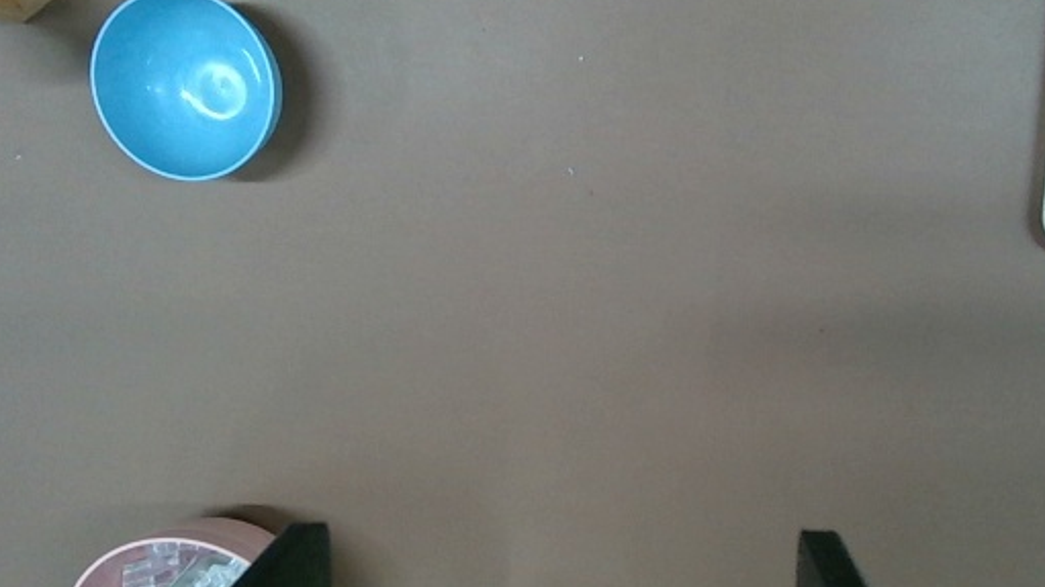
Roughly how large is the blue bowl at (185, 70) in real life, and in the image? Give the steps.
Actual span ≈ 13.2 cm
Edges: (120, 146), (245, 20)
Span in the image = √((245 - 120)² + (146 - 20)²) = 177 px
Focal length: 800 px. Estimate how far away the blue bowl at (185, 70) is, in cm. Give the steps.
Depth = focal length · actual span / span in the image = 800 · 13.2 / 177 = 59.7 cm
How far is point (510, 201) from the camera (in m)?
0.630
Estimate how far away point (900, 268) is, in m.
0.631
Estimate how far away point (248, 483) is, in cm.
68.5
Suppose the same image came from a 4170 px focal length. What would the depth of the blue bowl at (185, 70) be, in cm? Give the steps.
Depth = focal length · actual span / span in the image = 4170 · 13.2 / 177 = 311.0 cm
